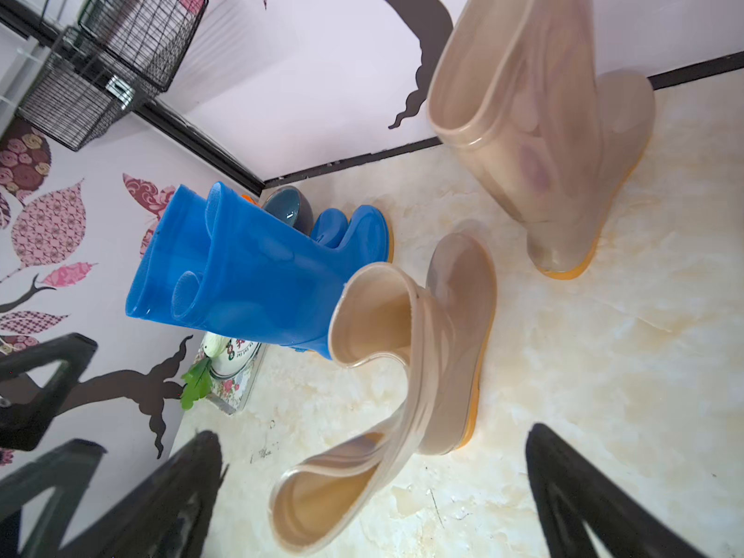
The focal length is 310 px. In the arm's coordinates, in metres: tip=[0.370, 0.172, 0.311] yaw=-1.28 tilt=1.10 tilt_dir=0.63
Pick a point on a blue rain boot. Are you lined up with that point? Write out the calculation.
Blue rain boot: at (262, 293)
Going straight down, the gripper lands at: (541, 460)
Gap right in the image: about -0.185 m
Gap up in the image: about 0.131 m
Image right, in the arm's axes = (cos(yaw), sin(yaw)) = (cos(-1.28), sin(-1.28)) = (0.287, -0.958)
Image up, in the arm's axes = (-sin(yaw), cos(yaw)) = (0.958, 0.287)
Move = gap right * image right + gap up * image up = -0.185 * (0.287, -0.958) + 0.131 * (0.958, 0.287) = (0.072, 0.215) m
Goal = tip + move = (0.370, 0.172) + (0.072, 0.215) = (0.442, 0.387) m
Distance to move = sqrt(0.072^2 + 0.215^2) = 0.227 m
Lined up (within 0.02 m)? 0.227 >= 0.02, so no
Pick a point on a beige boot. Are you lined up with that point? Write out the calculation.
Beige boot: at (547, 130)
Going straight down, the gripper lands at: (541, 460)
Gap right in the image: about 0.079 m
Gap up in the image: about 0.173 m
Image right, in the arm's axes = (cos(yaw), sin(yaw)) = (cos(-1.28), sin(-1.28)) = (0.287, -0.958)
Image up, in the arm's axes = (-sin(yaw), cos(yaw)) = (0.958, 0.287)
Move = gap right * image right + gap up * image up = 0.079 * (0.287, -0.958) + 0.173 * (0.958, 0.287) = (0.188, -0.026) m
Goal = tip + move = (0.370, 0.172) + (0.188, -0.026) = (0.558, 0.146) m
Distance to move = sqrt(0.188^2 + (-0.026)^2) = 0.190 m
Lined up (within 0.02 m)? 0.190 >= 0.02, so no
